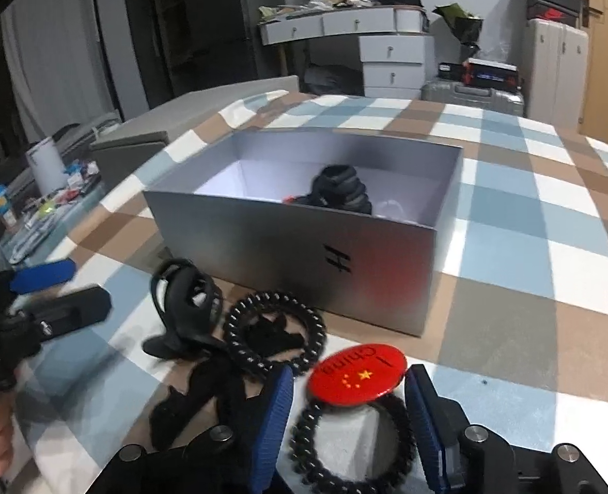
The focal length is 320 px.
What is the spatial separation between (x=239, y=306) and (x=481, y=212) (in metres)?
0.189

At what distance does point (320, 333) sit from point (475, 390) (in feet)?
0.258

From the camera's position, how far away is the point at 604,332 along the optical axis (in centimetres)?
11.5

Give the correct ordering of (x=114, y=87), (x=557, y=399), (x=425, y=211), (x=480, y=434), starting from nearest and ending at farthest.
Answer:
(x=480, y=434) → (x=557, y=399) → (x=425, y=211) → (x=114, y=87)

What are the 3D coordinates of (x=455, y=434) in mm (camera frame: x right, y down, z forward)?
(38, 47, 64)

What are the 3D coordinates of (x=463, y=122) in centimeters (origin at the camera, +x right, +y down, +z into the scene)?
(22.3, -19.0, 39.9)

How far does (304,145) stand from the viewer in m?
0.225

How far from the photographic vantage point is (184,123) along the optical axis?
1.526ft

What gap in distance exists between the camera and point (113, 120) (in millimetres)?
1446

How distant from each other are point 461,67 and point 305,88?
1.003 m

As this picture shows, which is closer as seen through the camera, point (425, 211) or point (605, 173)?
point (425, 211)

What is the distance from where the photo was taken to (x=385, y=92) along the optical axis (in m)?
1.575

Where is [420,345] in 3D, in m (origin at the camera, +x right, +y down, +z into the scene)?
(0.056, 0.047, 0.141)

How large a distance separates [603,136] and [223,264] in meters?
2.357

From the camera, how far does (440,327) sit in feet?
0.480

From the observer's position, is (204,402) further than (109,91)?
No

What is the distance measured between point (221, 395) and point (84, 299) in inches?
3.16

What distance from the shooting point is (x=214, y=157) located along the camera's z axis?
24.1 centimetres

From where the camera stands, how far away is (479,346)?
13.2 cm

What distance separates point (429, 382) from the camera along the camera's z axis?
0.296 feet

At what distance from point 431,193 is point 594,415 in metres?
0.165

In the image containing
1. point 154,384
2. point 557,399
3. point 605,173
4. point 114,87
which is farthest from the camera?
point 114,87
